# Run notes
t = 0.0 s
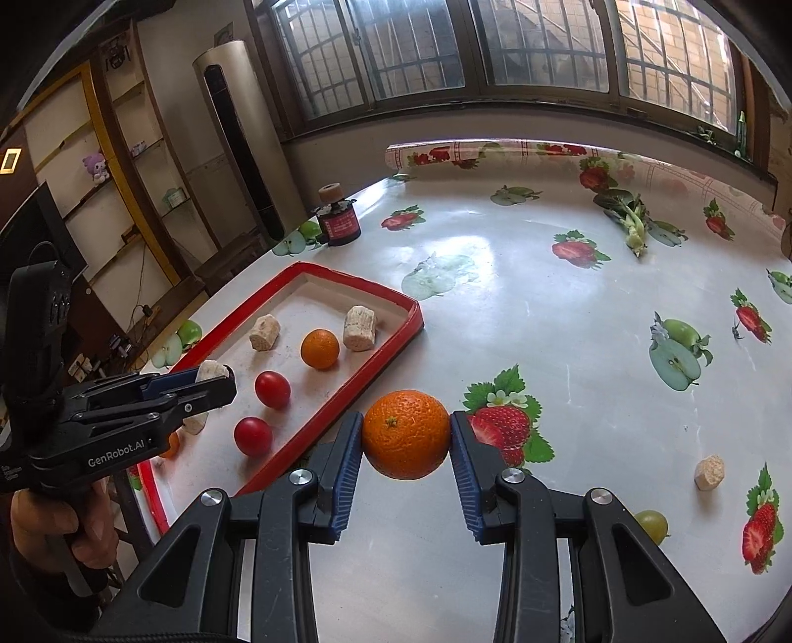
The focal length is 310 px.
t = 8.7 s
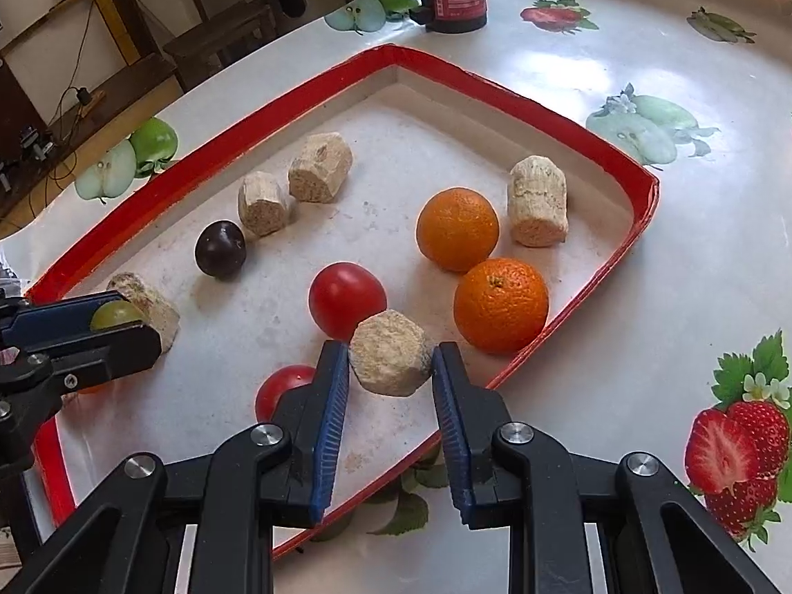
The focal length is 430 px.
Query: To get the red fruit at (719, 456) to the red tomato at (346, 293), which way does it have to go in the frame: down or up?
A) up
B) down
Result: A)
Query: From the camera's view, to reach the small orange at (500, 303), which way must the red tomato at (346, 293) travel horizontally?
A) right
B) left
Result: A)
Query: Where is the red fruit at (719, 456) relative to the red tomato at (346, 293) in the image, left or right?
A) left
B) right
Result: B)
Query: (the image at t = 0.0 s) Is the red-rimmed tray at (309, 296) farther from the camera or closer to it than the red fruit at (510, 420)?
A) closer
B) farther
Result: B)
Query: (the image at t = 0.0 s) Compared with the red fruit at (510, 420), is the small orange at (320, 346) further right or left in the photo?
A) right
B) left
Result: B)
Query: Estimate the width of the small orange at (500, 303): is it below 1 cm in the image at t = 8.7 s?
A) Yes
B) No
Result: B)
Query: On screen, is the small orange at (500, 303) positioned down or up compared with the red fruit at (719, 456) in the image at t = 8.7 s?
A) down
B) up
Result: B)
